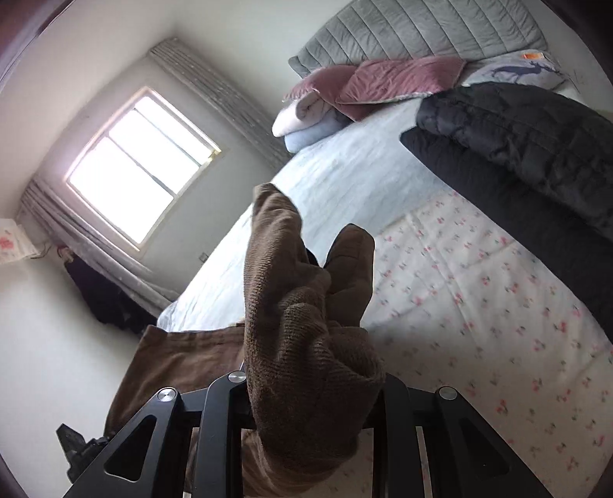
The point at (237, 175) is at a depth of 2.41 m.
The direct distance between the point at (318, 166) and the point at (147, 275) works out to 1.81 m.
The point at (442, 181) has a depth from the camera of 0.42 m.
The Euclidean distance from the point at (182, 265) to the point at (233, 198) measures 0.87 m.
Between the point at (147, 275) and the point at (233, 198), the nearer to the camera turns out to be the point at (147, 275).
Between the point at (476, 340) and the point at (318, 166), the one more in the foreground is the point at (476, 340).
